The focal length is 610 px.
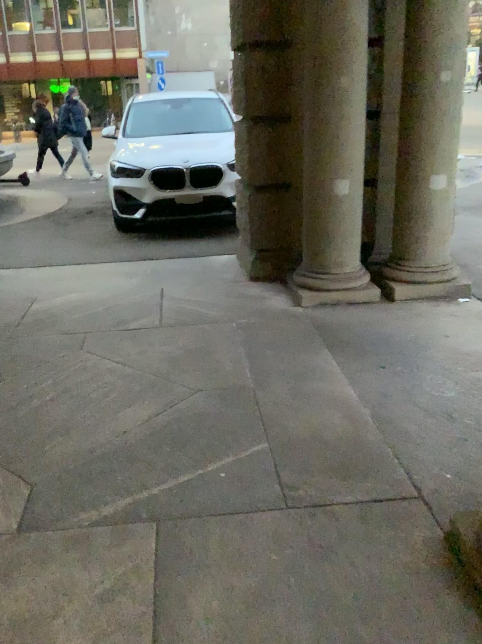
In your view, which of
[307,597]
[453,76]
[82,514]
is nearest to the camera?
[307,597]

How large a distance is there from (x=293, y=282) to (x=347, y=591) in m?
2.93

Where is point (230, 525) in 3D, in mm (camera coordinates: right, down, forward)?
(-38, 725, 2182)

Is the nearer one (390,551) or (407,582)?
(407,582)

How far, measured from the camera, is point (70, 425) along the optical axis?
286 centimetres

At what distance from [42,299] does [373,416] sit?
281 centimetres

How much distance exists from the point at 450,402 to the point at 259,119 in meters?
2.67

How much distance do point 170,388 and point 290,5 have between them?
2.96 meters

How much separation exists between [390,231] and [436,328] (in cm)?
123

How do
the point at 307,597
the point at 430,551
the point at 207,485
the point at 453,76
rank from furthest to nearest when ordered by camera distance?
the point at 453,76
the point at 207,485
the point at 430,551
the point at 307,597

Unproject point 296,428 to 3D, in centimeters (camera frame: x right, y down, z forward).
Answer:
(25, 48, 279)

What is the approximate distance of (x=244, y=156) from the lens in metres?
4.73

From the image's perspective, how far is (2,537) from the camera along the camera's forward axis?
2143mm

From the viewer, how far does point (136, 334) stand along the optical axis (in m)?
3.92

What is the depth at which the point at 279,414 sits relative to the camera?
9.56 ft

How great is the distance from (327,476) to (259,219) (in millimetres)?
2850

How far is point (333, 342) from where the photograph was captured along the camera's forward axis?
12.2 ft

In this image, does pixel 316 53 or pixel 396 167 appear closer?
pixel 316 53

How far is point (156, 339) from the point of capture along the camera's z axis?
3821mm

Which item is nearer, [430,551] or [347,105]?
[430,551]

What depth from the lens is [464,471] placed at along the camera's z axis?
2.43 m

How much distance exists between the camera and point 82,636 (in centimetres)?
174

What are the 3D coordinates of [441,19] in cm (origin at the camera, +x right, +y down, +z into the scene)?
(128, -193, 387)
